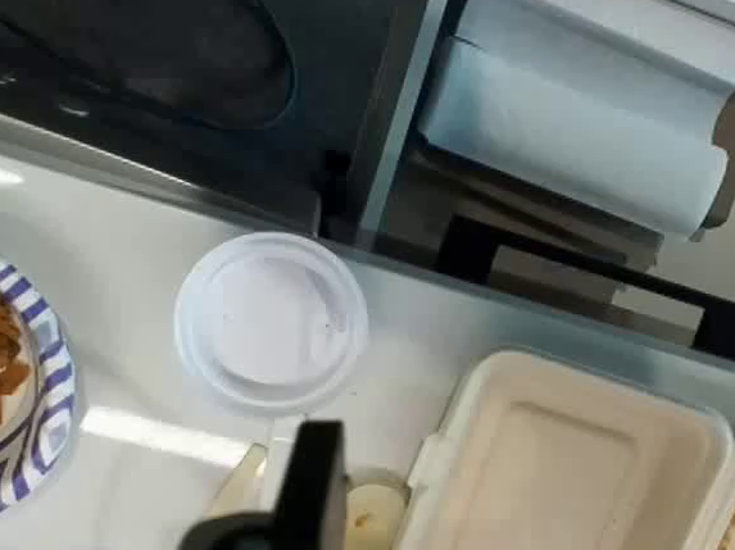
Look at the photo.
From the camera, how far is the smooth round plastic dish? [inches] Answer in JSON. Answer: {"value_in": 18.5}
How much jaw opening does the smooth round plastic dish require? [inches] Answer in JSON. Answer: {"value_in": 3.7}
